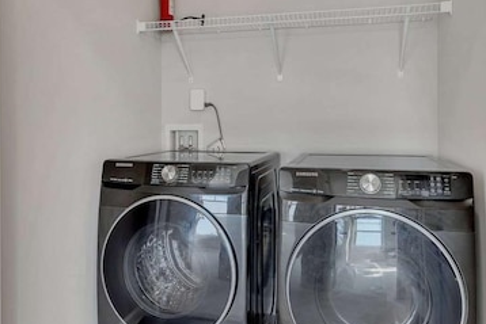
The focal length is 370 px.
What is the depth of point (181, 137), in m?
2.406
